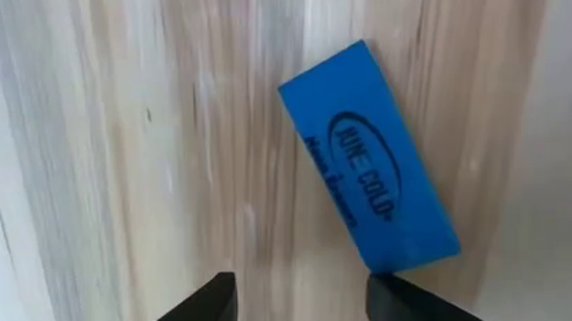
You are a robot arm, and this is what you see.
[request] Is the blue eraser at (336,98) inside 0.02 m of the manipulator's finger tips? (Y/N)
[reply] N.
